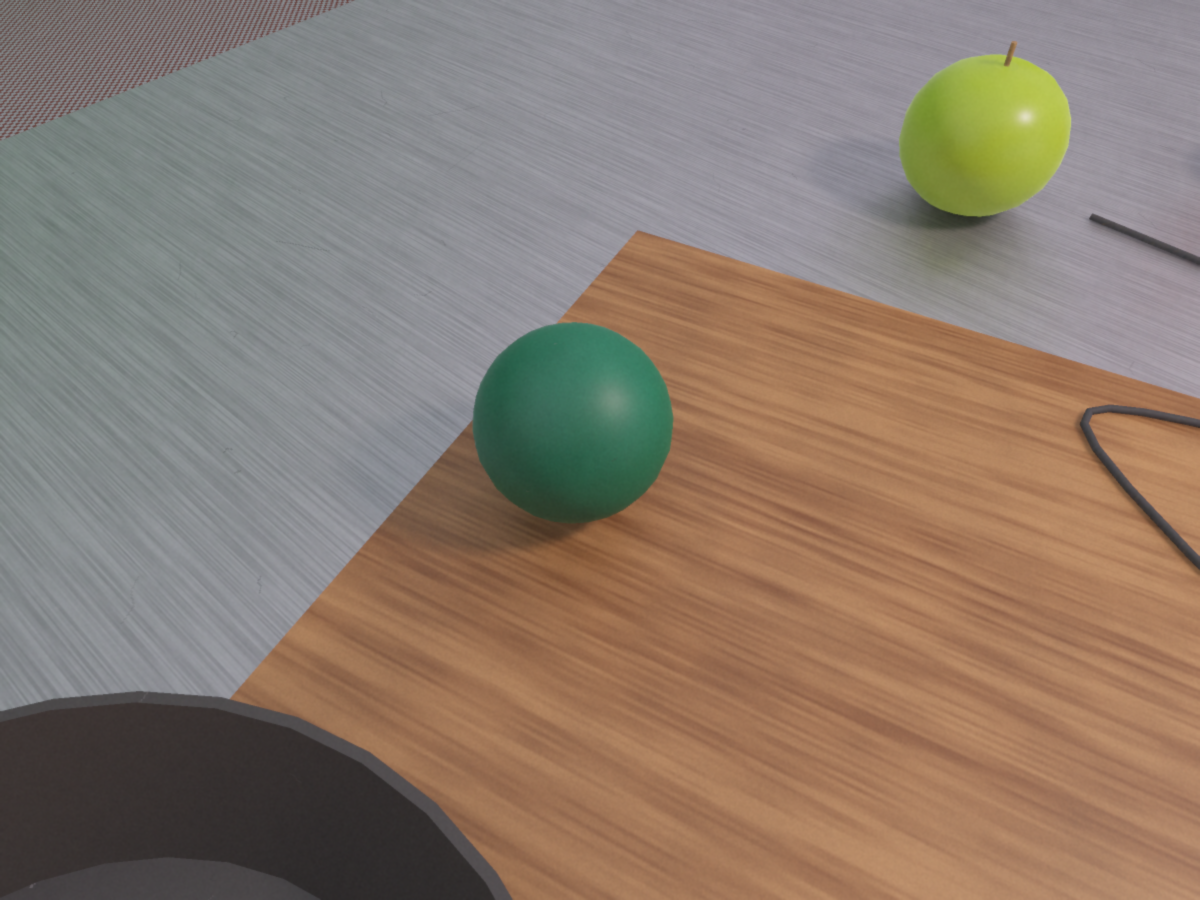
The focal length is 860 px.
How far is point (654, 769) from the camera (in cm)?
24.5
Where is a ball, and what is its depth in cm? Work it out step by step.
Pixel: (572, 422)
Edges: (483, 378), (661, 467)
Apparent size = sqrt((661 - 483)^2 + (467 - 378)^2) = 199 px
True size ≈ 6.3 cm
Distance from the camera = focal length * true size / apparent size = 860 * 6.3 / 199 = 27.2 cm
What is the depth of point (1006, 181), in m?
0.384
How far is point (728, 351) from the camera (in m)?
0.361
